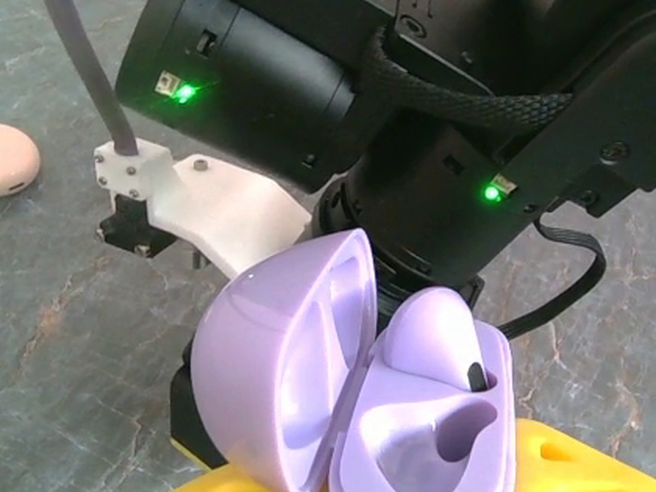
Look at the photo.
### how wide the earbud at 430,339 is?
~0.5 in

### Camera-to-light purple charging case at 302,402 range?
~2.7 in

